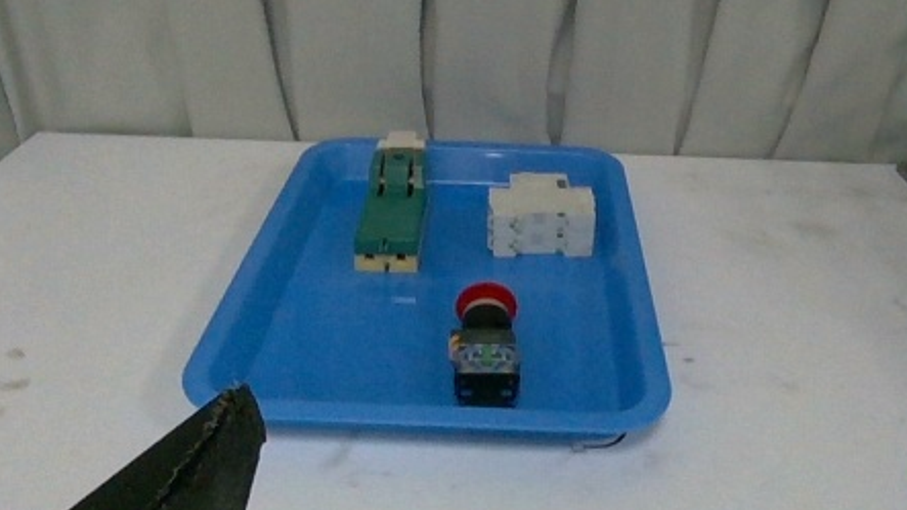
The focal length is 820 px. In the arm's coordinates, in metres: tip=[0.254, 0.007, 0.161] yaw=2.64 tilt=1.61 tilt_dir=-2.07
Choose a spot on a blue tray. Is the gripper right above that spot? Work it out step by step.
Blue tray: at (336, 347)
Spot straight below the gripper: below the picture
Error right in the picture ≈ -0.101 m
Error up in the picture ≈ 0.330 m
Picture right, in the arm's axes = (cos(yaw), sin(yaw)) = (cos(2.64), sin(2.64)) = (-0.877, 0.481)
Picture up, in the arm's axes = (-sin(yaw), cos(yaw)) = (-0.481, -0.877)
Move = error right × picture right + error up × picture up = -0.101 × (-0.877, 0.481) + 0.330 × (-0.481, -0.877) = (-0.070, -0.338) m
Goal = tip + move = (0.254, 0.007) + (-0.070, -0.338) = (0.184, -0.331) m
Distance to move = √((-0.070)² + (-0.338)²) = 0.345 m
Lined up (within 0.02 m)? 0.345 ≥ 0.02, so no
